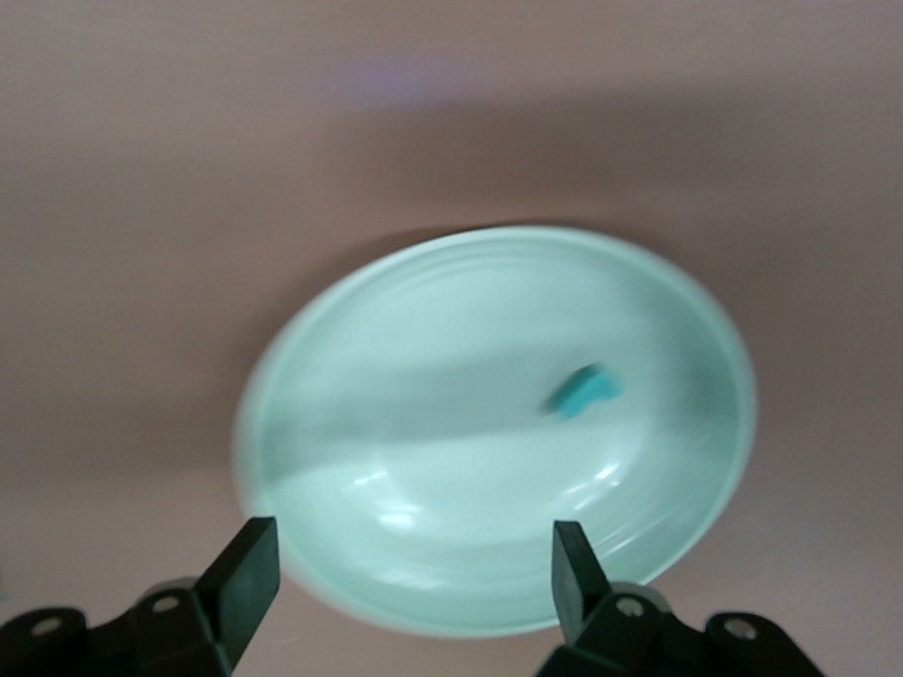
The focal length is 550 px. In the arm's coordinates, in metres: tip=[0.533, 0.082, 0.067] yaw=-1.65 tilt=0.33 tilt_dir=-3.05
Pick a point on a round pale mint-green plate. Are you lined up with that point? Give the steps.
Round pale mint-green plate: pixel (402, 444)
Going straight down, the gripper lands at: (416, 412)
Offset right in the image ≈ -0.007 m
Offset up in the image ≈ -0.017 m
Image right, in the arm's axes = (cos(yaw), sin(yaw)) = (cos(-1.65), sin(-1.65)) = (-0.079, -0.997)
Image up, in the arm's axes = (-sin(yaw), cos(yaw)) = (0.997, -0.079)
Move = offset right × image right + offset up × image up = -0.007 × (-0.079, -0.997) + (-0.017) × (0.997, -0.079) = (-0.016, 0.008) m
Target = tip + move = (0.533, 0.082) + (-0.016, 0.008) = (0.517, 0.090) m
Length of the move = √((-0.016)² + 0.008²) = 0.018 m
Lined up (within 0.02 m)? 0.018 < 0.02, so yes
